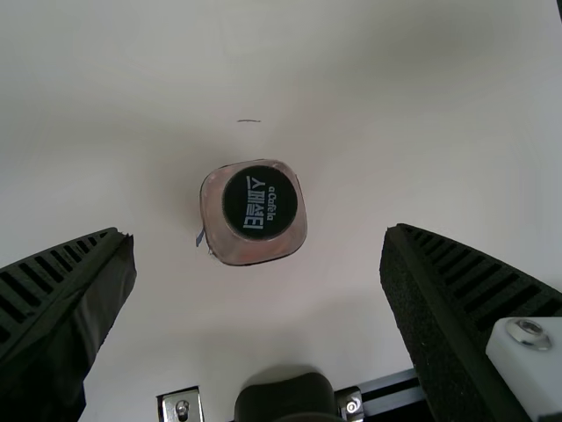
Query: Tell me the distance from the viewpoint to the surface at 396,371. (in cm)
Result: 34.3
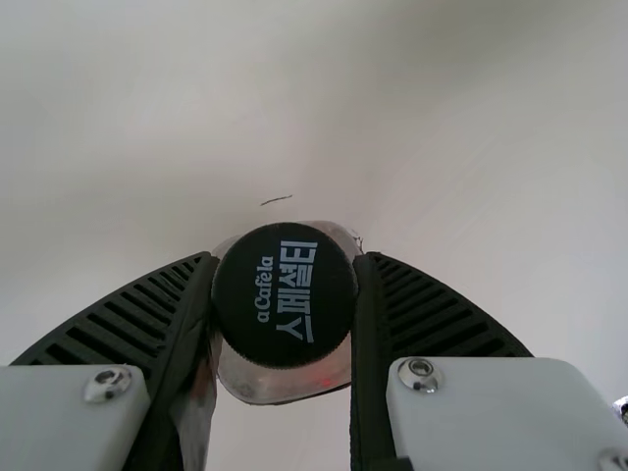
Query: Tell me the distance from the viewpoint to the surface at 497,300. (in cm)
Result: 27.8
